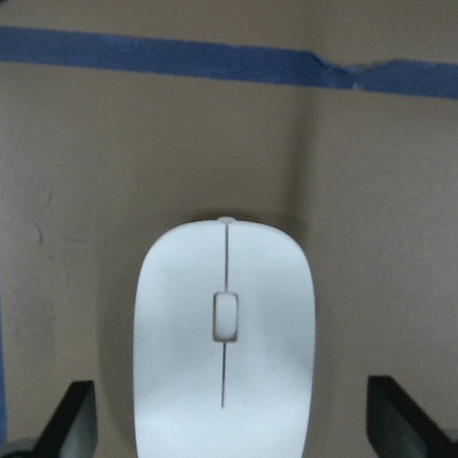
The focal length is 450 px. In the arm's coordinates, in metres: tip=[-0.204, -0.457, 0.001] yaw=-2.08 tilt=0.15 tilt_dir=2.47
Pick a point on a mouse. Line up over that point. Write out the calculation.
Mouse: pixel (224, 314)
Spot straight below the gripper: (228, 388)
Gap right in the image ≈ -0.002 m
Gap up in the image ≈ 0.034 m
Image right, in the arm's axes = (cos(yaw), sin(yaw)) = (cos(-2.08), sin(-2.08)) = (-0.487, -0.873)
Image up, in the arm's axes = (-sin(yaw), cos(yaw)) = (0.873, -0.487)
Move = gap right * image right + gap up * image up = -0.002 * (-0.487, -0.873) + 0.034 * (0.873, -0.487) = (0.031, -0.015) m
Goal = tip + move = (-0.204, -0.457) + (0.031, -0.015) = (-0.173, -0.472) m
Length of the move = sqrt(0.031^2 + (-0.015)^2) = 0.034 m
Lined up to begin with (within 0.02 m)? 0.034 >= 0.02, so no
